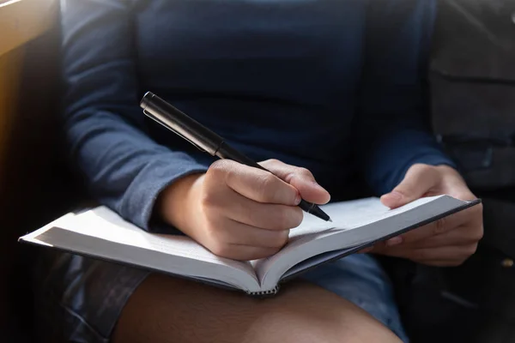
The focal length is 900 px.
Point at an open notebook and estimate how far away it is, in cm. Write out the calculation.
Position in the image: (243, 274)
Edges: (23, 240), (476, 202)
Span in the image = √((476 - 23)² + (240 - 202)²) = 455 px
Physical span ≈ 26.2 cm
Distance = focal length · physical span / span in the image = 900 · 26.2 / 455 = 51.8 cm
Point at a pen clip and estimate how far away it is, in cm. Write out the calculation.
Position in the image: (173, 130)
Edges: (143, 111), (206, 152)
Span in the image = √((206 - 143)² + (152 - 111)²) = 75 px
Physical span ≈ 4.5 cm
Distance = focal length · physical span / span in the image = 900 · 4.5 / 75 = 54.0 cm
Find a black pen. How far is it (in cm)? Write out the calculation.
Position in the image: (205, 138)
Edges: (142, 99), (330, 220)
Span in the image = √((330 - 142)² + (220 - 99)²) = 224 px
Physical span ≈ 13.5 cm
Distance = focal length · physical span / span in the image = 900 · 13.5 / 224 = 54.2 cm
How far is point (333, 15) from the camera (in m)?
0.697
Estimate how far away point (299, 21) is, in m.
0.693
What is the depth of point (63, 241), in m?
0.510
